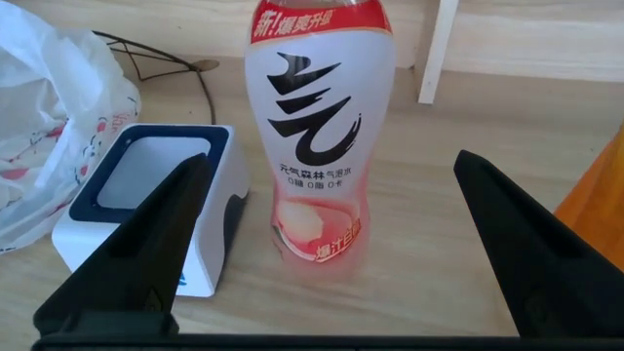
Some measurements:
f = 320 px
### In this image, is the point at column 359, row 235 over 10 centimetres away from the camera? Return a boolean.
True

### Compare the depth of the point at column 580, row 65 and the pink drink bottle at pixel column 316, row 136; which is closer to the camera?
The pink drink bottle at pixel column 316, row 136.

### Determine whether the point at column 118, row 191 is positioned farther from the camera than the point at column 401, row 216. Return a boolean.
False

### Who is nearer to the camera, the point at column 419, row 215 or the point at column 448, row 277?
The point at column 448, row 277.

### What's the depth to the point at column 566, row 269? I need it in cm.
7.4 centimetres.

